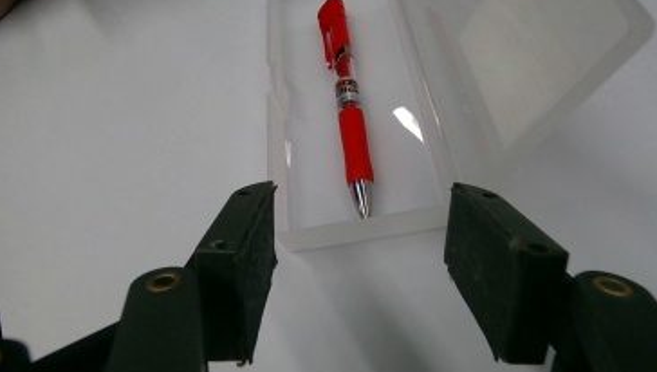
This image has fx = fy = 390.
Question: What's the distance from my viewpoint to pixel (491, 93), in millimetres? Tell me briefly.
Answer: The distance between the lens and pixel (491, 93) is 133 mm.

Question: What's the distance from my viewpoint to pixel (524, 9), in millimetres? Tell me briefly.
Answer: The distance between the lens and pixel (524, 9) is 117 mm.

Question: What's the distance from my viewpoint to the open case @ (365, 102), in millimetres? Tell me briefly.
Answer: The distance between the lens and the open case @ (365, 102) is 196 mm.

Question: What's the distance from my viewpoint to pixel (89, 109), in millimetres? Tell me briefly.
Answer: The distance between the lens and pixel (89, 109) is 239 mm.

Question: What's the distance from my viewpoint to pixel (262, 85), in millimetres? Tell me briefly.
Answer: The distance between the lens and pixel (262, 85) is 217 mm.

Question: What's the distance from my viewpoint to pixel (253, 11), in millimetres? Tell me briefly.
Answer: The distance between the lens and pixel (253, 11) is 254 mm.

